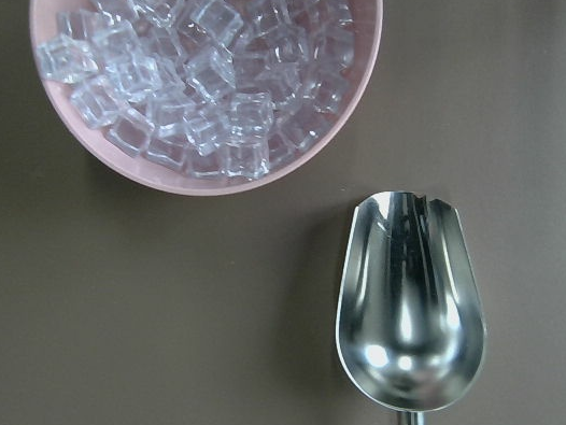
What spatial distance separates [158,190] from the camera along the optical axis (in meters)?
0.383

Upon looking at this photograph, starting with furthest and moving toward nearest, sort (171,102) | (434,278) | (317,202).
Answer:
1. (317,202)
2. (434,278)
3. (171,102)

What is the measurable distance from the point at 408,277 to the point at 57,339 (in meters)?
0.275

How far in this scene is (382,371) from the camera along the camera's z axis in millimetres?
338

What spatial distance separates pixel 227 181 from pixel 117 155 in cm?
6.8

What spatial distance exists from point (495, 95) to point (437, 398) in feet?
0.708

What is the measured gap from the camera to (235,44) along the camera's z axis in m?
0.327

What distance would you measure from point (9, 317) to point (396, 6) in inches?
15.02

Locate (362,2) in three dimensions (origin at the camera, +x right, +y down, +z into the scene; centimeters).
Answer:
(4.7, -12.4, 29.6)

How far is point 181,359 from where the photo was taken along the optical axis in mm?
383

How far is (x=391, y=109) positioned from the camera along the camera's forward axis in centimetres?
36.6

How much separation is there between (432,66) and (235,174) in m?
0.172

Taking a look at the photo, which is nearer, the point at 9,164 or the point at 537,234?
the point at 537,234

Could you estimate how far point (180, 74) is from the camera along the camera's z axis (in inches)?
12.63

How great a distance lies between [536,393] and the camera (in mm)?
358

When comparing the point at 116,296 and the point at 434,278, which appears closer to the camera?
the point at 434,278

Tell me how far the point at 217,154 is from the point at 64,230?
163mm

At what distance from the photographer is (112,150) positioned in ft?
0.987

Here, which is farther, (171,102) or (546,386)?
(546,386)

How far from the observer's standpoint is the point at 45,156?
39.0cm

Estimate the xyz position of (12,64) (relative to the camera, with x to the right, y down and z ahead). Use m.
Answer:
(-0.210, -0.115, 0.391)

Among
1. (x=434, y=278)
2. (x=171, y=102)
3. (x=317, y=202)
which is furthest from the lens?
(x=317, y=202)

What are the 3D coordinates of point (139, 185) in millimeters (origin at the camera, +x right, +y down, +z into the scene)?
(-111, -21, 385)
